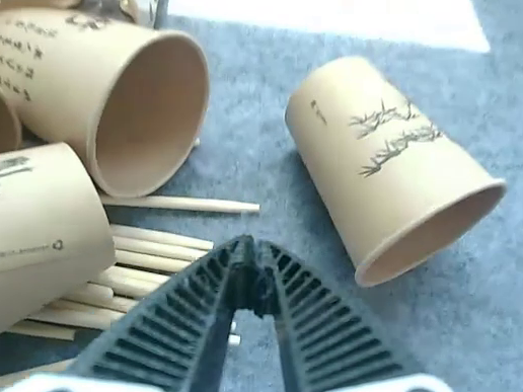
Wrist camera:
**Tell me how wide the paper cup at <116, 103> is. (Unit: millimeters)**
About 57 mm.

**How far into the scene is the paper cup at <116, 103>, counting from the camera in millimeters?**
About 228 mm.

